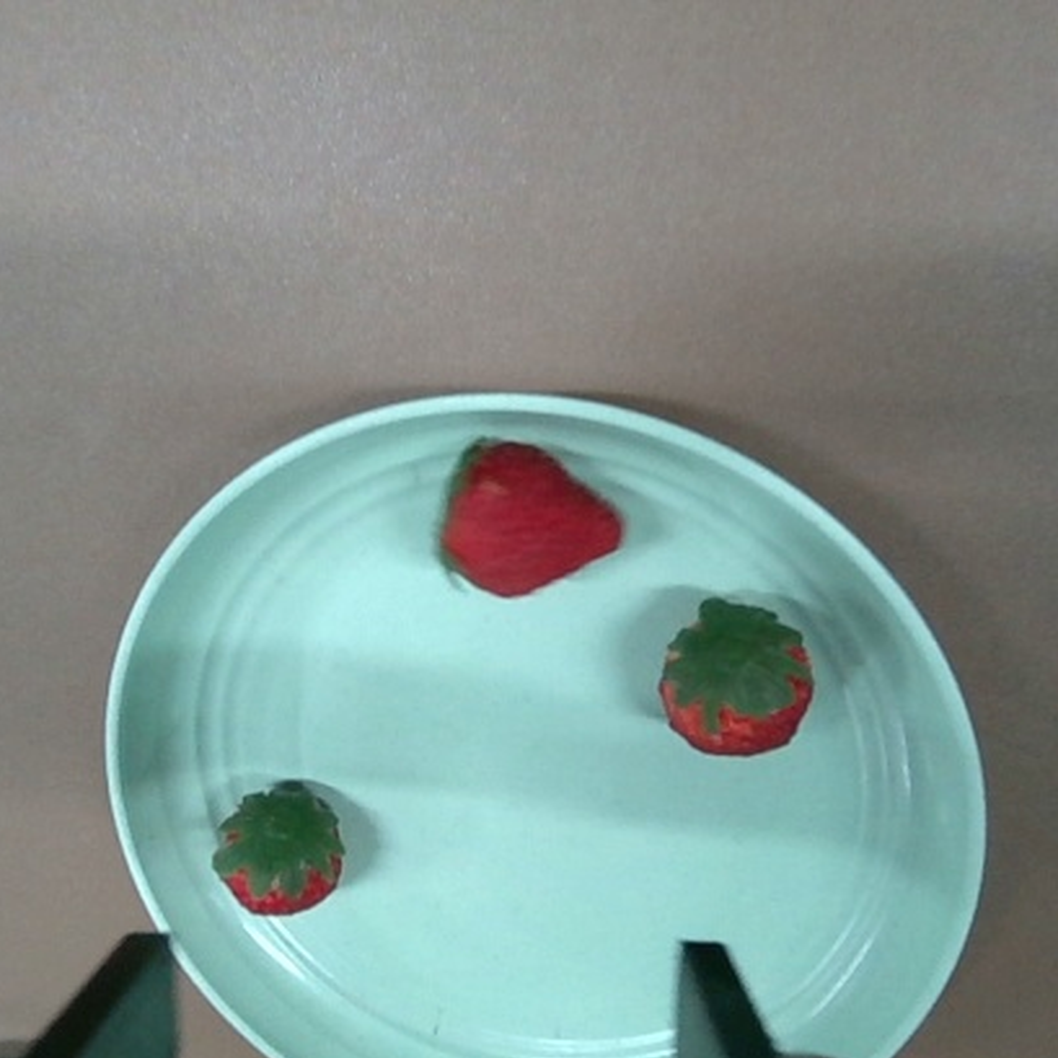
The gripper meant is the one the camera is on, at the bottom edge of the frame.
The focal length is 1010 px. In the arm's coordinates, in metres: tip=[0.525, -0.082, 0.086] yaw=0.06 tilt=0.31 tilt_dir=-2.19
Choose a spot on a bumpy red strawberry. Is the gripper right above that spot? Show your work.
Bumpy red strawberry: at (278, 860)
Where the gripper would land: (517, 770)
Offset right in the picture ≈ -0.055 m
Offset up in the picture ≈ -0.020 m
Picture right, in the arm's axes = (cos(yaw), sin(yaw)) = (cos(0.06), sin(0.06)) = (0.998, 0.060)
Picture up, in the arm's axes = (-sin(yaw), cos(yaw)) = (-0.060, 0.998)
Move = offset right × picture right + offset up × picture up = -0.055 × (0.998, 0.060) + (-0.020) × (-0.060, 0.998) = (-0.054, -0.023) m
Target = tip + move = (0.525, -0.082) + (-0.054, -0.023) = (0.471, -0.105) m
Length of the move = √((-0.054)² + (-0.023)²) = 0.059 m
Lined up (within 0.02 m)? 0.059 ≥ 0.02, so no
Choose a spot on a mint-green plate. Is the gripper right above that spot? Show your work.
Mint-green plate: at (541, 839)
Where the gripper would land: (517, 770)
Offset right in the picture ≈ 0.006 m
Offset up in the picture ≈ -0.018 m
Picture right, in the arm's axes = (cos(yaw), sin(yaw)) = (cos(0.06), sin(0.06)) = (0.998, 0.060)
Picture up, in the arm's axes = (-sin(yaw), cos(yaw)) = (-0.060, 0.998)
Move = offset right × picture right + offset up × picture up = 0.006 × (0.998, 0.060) + (-0.018) × (-0.060, 0.998) = (0.007, -0.018) m
Target = tip + move = (0.525, -0.082) + (0.007, -0.018) = (0.532, -0.100) m
Length of the move = √(0.007² + (-0.018)²) = 0.019 m
Lined up (within 0.02 m)? 0.019 < 0.02, so yes
